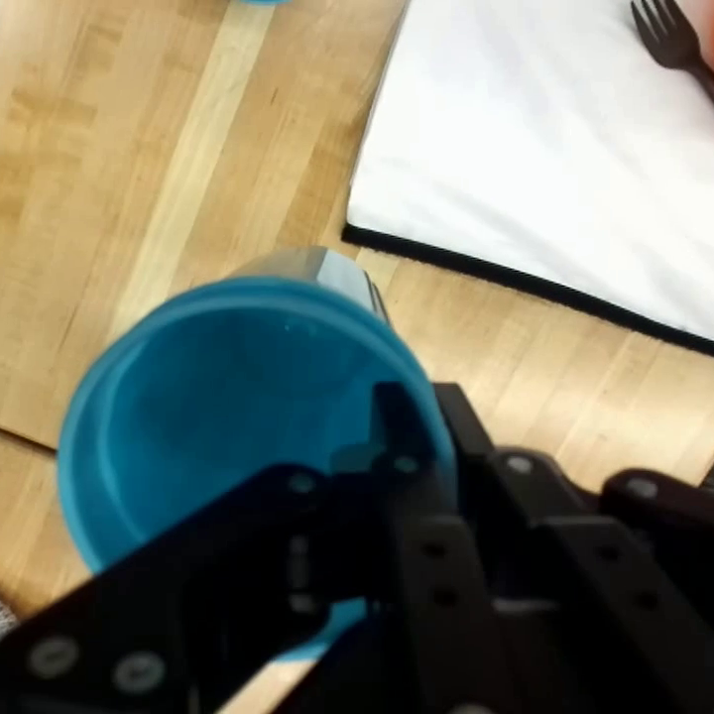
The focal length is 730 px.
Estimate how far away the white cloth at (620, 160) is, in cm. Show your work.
Real size ≈ 14.0 cm
Edges: (579, 290), (652, 62)
Apparent size = sqrt((652 - 579)^2 + (290 - 62)^2) = 239 px
Distance = focal length * real size / apparent size = 730 * 14.0 / 239 = 42.8 cm
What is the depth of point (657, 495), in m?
0.117
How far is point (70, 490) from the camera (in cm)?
15.3
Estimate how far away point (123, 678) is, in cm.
8.3
